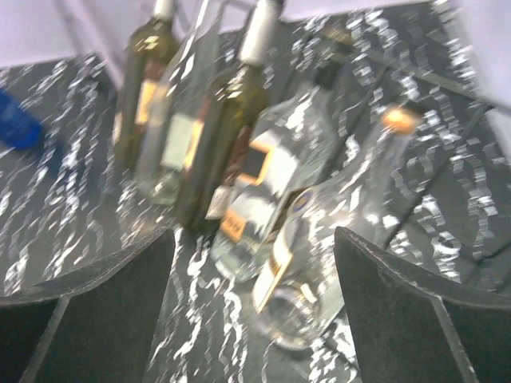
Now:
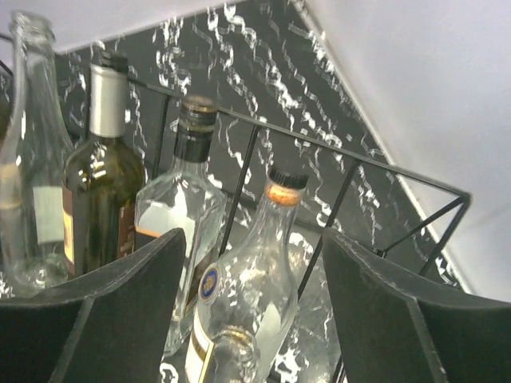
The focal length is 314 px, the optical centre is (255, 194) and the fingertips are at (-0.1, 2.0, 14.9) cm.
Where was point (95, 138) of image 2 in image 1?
[239, 63]
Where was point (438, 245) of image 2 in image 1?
out of view
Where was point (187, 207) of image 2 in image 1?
[300, 134]
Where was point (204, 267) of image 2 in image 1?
[301, 191]
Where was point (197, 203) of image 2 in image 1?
[309, 134]
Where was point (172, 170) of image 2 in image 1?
[296, 98]
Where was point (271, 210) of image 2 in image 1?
[383, 136]
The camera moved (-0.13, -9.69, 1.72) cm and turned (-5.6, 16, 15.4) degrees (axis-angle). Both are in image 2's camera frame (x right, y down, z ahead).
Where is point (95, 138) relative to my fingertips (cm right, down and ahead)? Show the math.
Match in image 1: (239, 63)
Lens distortion: small
Without the rotation = (239, 63) rotated by (5.6, -16, -15.4) degrees = (101, 37)
Parallax in y = 37 - 138 = -101 px
Pixels from centre = 37 - 194 = -157 px
Depth = (focal length * move down - pixels from centre * move ahead) / parallax = (314 * (-9.69) - (-157) * 1.72) / (-101) = (-3042.66 - (-270.04)) / (-101) = -2772.62 / (-101) = 27.5 cm
Right of the camera ~ -14.2 cm
Down from the camera ~ -5.0 cm
From the fingertips = (right, down, depth) - fingertips = (-14.2, -5.0, 27.5) - (-0.1, 2.0, 14.9) = (-14.1, -7.0, 12.6) cm
Would the fingertips close on that exact spot? no
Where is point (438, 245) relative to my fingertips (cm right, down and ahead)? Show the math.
Match in image 1: out of view, so can't triangulate
Depth ~ 24.2 cm
Right of the camera ~ 14.3 cm
Down from the camera ~ 3.9 cm
From the fingertips = (right, down, depth) - fingertips = (14.3, 3.9, 24.2) - (-0.1, 2.0, 14.9) = (14.4, 1.9, 9.3) cm
Would the fingertips close on that exact spot? no
